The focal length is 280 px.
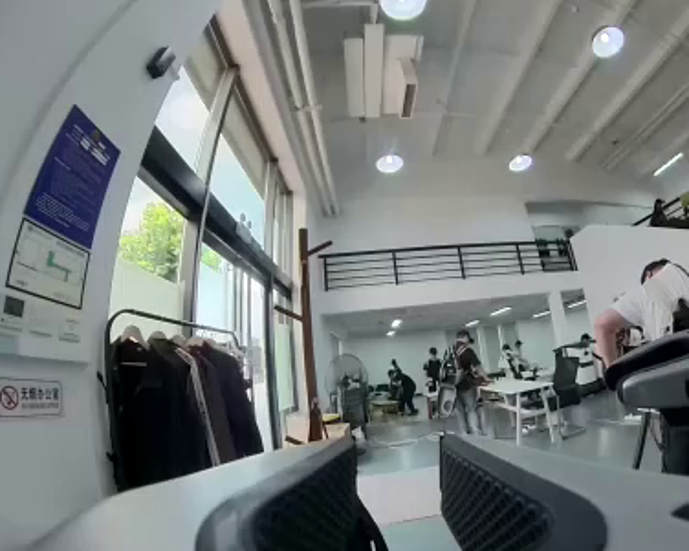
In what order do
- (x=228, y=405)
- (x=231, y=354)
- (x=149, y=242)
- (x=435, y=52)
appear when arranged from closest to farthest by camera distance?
(x=228, y=405) < (x=231, y=354) < (x=149, y=242) < (x=435, y=52)

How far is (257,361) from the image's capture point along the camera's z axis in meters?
2.998

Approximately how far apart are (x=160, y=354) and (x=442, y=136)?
20.414ft

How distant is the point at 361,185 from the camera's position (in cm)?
625.2

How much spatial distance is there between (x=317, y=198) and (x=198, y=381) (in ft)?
16.952

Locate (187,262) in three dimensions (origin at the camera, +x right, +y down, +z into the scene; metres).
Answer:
(-1.166, -0.110, 1.985)

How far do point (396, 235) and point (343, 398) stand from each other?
3540 mm

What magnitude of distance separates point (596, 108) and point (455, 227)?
161.45 inches

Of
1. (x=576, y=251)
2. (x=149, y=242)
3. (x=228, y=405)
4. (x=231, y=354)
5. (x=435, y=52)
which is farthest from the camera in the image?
(x=576, y=251)

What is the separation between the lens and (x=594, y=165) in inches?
210.06

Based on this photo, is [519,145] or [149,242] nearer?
[149,242]

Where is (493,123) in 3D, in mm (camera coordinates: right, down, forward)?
(2906, -3199, 4810)

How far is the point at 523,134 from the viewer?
5.102 metres

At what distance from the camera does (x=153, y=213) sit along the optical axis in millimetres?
1694

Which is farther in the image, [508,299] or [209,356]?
[508,299]

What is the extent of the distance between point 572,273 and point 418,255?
3.688 m

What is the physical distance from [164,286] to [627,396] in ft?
6.978

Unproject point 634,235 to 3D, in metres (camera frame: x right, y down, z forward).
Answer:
(5.445, -0.957, 3.567)

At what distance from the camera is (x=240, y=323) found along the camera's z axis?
2679 mm

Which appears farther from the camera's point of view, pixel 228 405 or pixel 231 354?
pixel 231 354

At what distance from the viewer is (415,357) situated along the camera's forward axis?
5763mm

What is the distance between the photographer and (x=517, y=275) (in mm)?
5264

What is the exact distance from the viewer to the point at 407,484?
7.103ft
